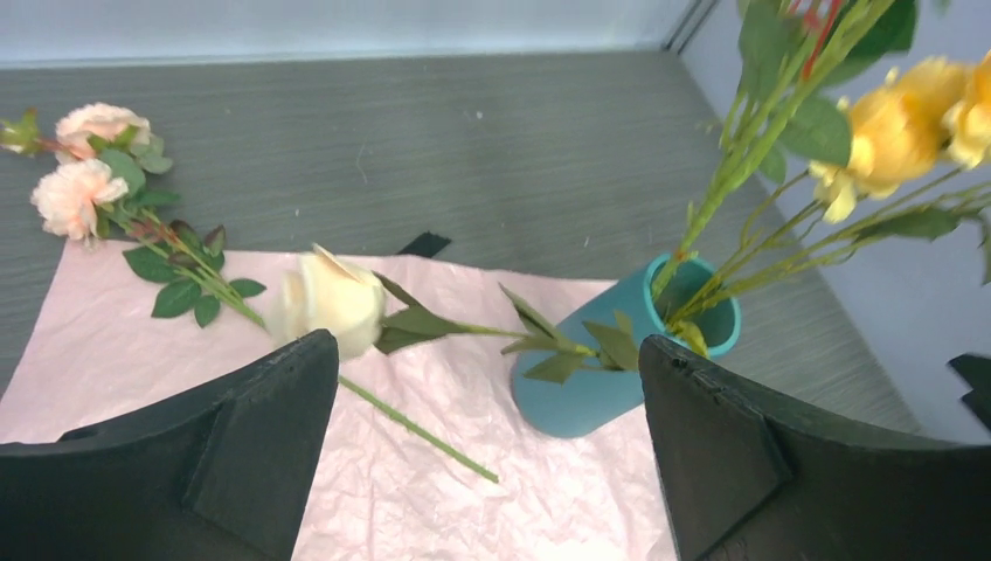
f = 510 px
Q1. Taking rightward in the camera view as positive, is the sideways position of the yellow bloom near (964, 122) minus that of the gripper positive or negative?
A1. positive

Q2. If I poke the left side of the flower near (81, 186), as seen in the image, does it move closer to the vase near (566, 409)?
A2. yes

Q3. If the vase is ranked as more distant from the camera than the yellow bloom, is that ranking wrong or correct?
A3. correct

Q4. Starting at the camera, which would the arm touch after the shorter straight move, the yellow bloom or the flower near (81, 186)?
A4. the yellow bloom

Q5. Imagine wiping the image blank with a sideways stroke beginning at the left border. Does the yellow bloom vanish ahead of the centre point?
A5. no

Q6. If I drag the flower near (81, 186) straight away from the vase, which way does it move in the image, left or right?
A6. left

